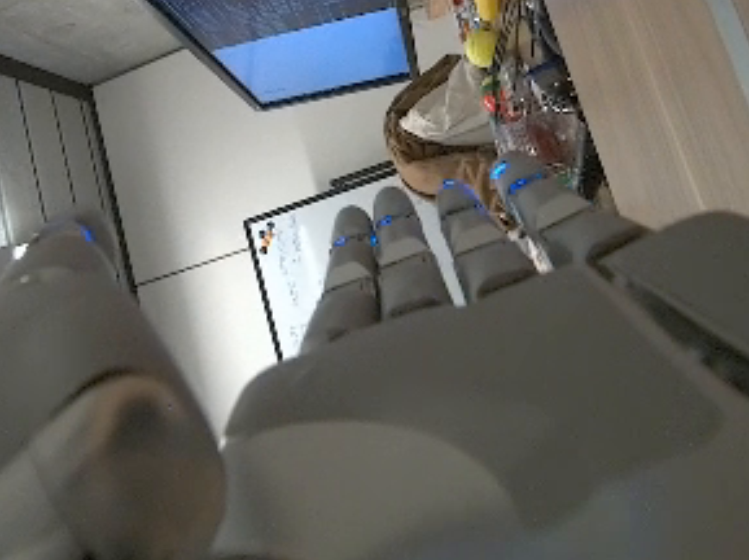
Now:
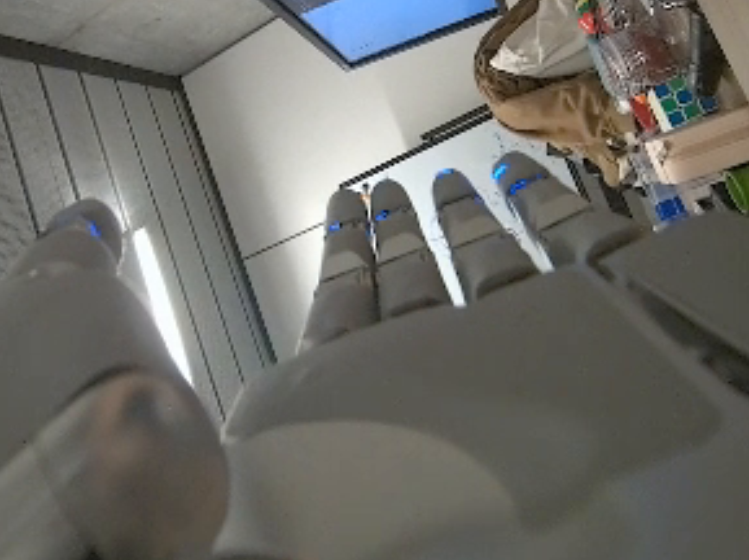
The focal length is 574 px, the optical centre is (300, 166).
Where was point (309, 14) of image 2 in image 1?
[221, 51]
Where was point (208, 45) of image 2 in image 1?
[124, 58]
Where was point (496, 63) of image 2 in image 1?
[405, 124]
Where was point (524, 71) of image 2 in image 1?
[431, 136]
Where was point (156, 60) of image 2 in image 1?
[66, 66]
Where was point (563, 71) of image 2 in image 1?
[467, 141]
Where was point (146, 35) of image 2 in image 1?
[56, 38]
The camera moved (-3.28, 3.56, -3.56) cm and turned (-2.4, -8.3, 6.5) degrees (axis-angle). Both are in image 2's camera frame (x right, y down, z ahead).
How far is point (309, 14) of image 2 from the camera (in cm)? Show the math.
Same point in image 1: (221, 51)
Lens distortion: small, but non-square pixels can throw off triangulation
Depth ≈ 104.9 cm
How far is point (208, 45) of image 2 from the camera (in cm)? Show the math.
Same point in image 1: (124, 58)
Lens distortion: small, but non-square pixels can throw off triangulation
Depth ≈ 262.9 cm
